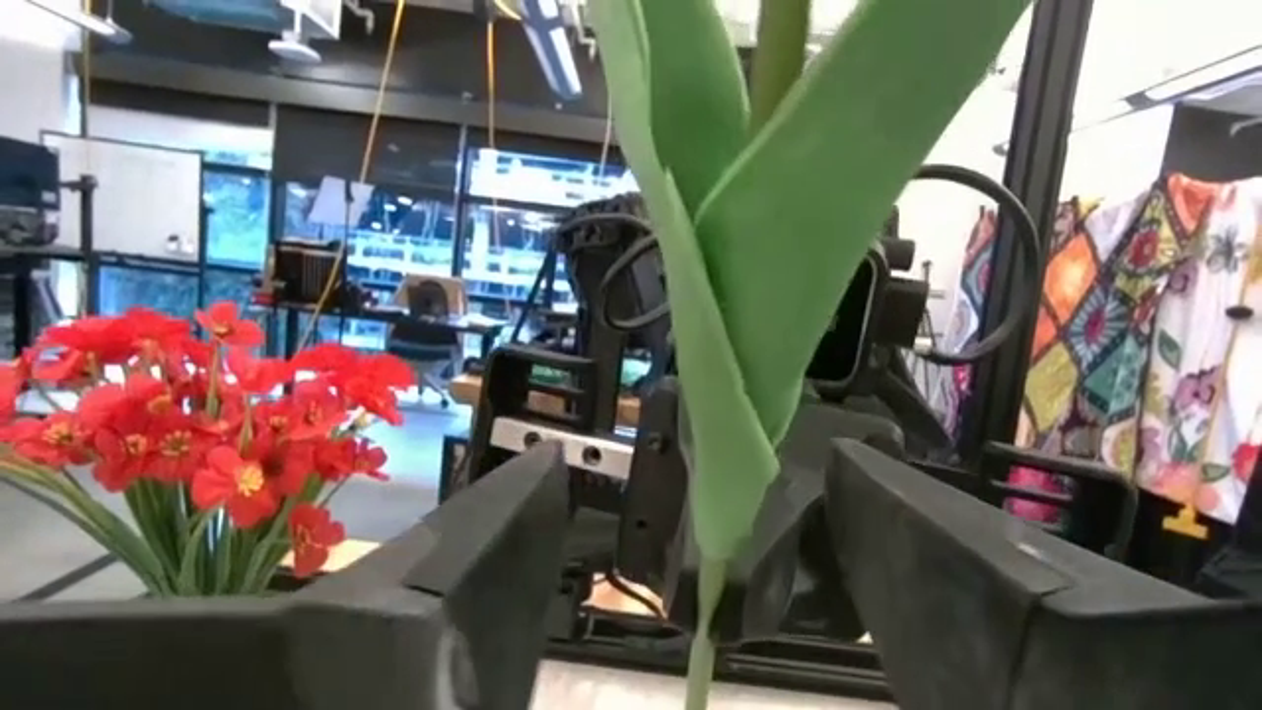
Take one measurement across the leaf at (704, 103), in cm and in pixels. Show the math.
Physical size ≈ 1.4 cm
Edges: (651, 108), (746, 100)
Size in pixels = √((746 − 651)² + (108 − 100)²) = 95 px
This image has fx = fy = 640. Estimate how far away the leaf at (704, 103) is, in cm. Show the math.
Distance = focal length × physical size ÷ size in pixels = 640 × 1.4 ÷ 95 = 9.4 cm
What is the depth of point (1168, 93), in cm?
296.4
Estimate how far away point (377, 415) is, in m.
0.36
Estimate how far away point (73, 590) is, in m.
2.04
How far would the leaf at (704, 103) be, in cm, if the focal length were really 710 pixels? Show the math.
Distance = focal length × physical size ÷ size in pixels = 710 × 1.4 ÷ 95 = 10.5 cm
